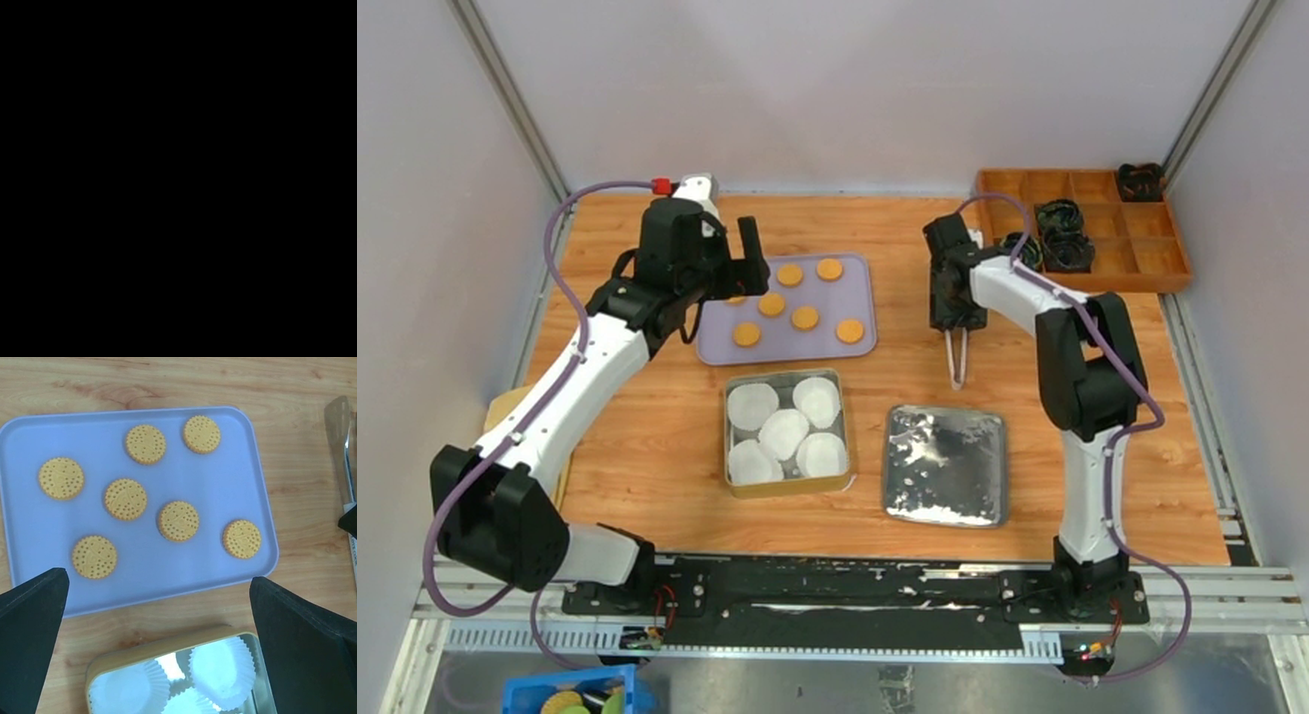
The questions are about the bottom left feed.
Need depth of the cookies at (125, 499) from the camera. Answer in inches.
Approximately 14.3 in
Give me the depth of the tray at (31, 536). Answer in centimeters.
Approximately 34.3 cm
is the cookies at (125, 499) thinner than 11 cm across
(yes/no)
Yes
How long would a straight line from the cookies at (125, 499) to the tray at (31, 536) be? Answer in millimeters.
Approximately 109 mm
